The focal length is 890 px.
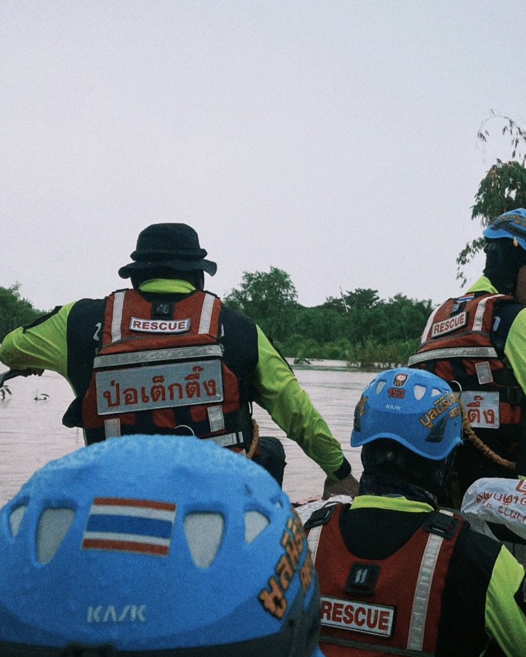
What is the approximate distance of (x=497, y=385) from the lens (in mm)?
3939

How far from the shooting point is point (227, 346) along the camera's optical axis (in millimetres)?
3675

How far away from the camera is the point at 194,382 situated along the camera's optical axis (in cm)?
361

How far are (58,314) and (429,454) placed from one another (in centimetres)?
195

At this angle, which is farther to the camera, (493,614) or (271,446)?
(271,446)

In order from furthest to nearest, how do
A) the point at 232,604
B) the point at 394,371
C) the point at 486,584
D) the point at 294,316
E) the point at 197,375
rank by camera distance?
1. the point at 294,316
2. the point at 197,375
3. the point at 394,371
4. the point at 486,584
5. the point at 232,604

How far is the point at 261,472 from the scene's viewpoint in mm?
1206

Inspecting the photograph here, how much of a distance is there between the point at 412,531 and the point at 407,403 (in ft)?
1.59

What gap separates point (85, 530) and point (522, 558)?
90.9 inches

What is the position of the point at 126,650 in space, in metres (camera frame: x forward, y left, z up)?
(0.97, 0.14, -0.34)

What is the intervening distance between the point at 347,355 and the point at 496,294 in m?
46.0

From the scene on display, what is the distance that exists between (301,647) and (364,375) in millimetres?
28313

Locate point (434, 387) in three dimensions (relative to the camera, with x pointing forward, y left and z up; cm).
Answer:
(256, -50, -17)

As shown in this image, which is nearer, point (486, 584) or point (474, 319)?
point (486, 584)

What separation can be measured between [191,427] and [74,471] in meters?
2.56

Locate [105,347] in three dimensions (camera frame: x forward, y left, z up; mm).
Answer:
(3611, 623, -74)

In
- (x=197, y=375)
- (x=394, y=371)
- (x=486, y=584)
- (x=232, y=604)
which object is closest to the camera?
(x=232, y=604)

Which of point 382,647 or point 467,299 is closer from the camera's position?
point 382,647

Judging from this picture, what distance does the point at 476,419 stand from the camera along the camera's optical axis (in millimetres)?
3973

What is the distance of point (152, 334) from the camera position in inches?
141

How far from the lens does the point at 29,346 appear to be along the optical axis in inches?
147

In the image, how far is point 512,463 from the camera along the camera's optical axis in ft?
13.2

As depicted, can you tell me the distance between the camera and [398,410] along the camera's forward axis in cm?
247
